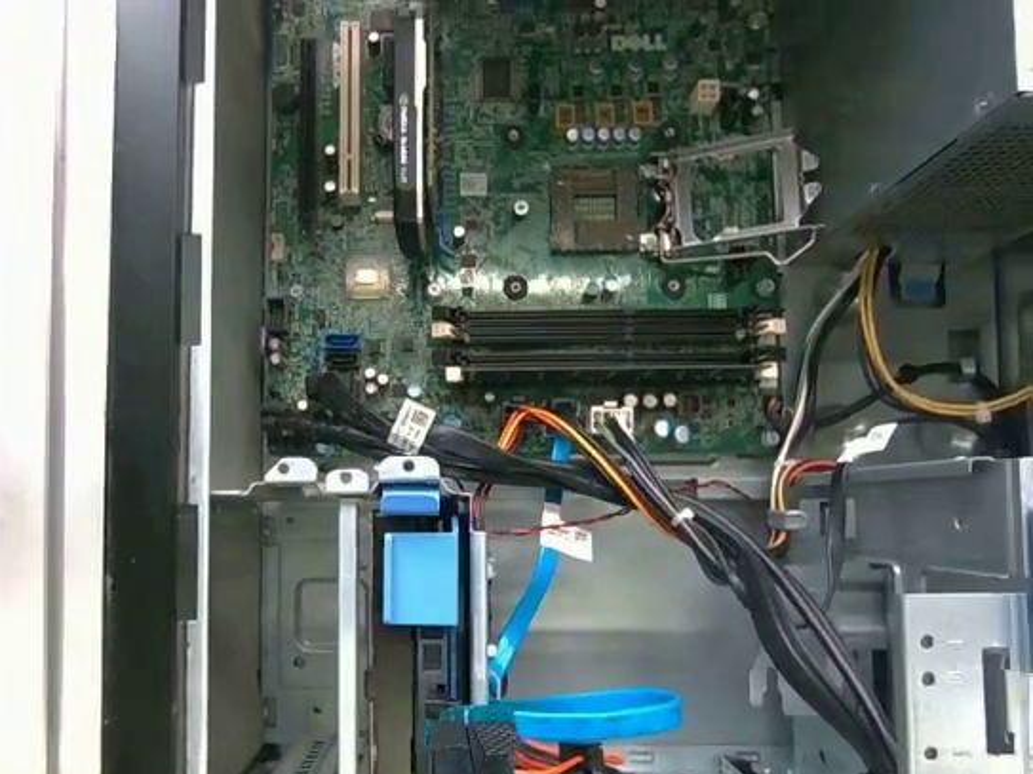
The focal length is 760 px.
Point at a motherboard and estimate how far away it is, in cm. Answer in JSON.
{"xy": [527, 194], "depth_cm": 36.3}
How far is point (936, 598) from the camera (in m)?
0.204
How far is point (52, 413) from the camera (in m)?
0.387
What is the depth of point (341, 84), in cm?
35.5
